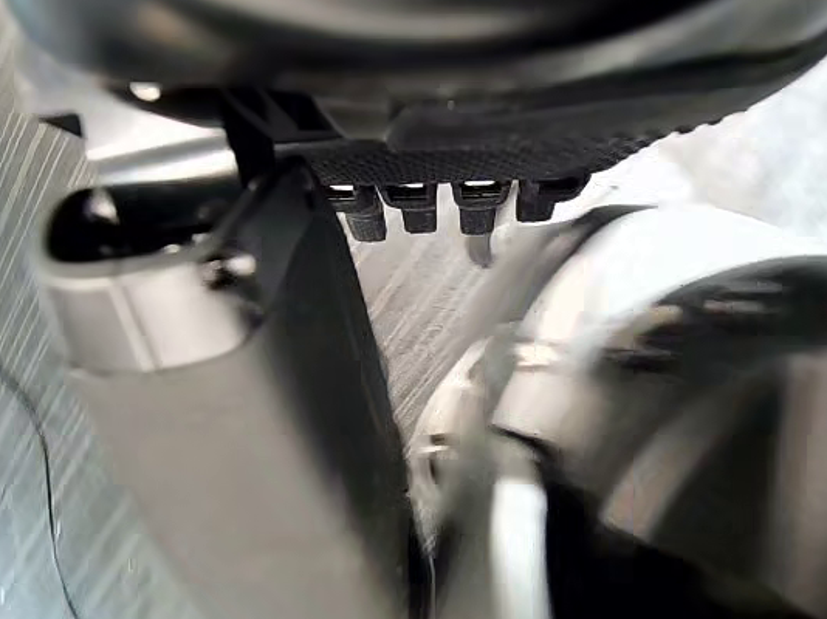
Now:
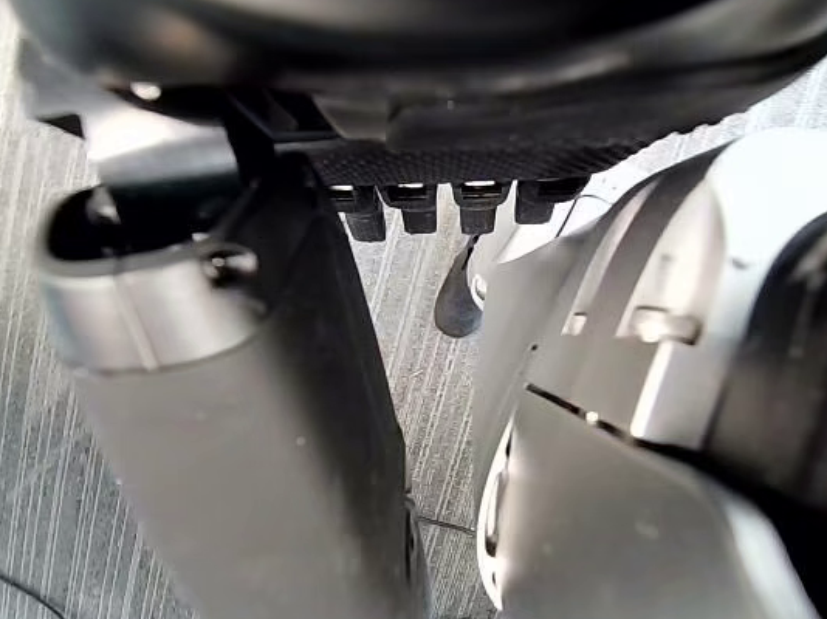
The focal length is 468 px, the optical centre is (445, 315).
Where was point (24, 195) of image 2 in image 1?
hidden
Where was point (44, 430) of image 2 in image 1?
hidden
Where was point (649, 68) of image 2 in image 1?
on the gripper
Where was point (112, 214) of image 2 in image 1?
on the gripper
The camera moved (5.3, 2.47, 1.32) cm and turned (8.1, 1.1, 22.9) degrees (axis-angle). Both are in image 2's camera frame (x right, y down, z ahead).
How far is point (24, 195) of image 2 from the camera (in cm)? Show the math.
Match in image 1: hidden, so can't triangulate
Estimated depth ≈ 65.1 cm
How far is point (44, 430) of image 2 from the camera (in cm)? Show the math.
Match in image 1: hidden, so can't triangulate
Estimated depth ≈ 67.6 cm
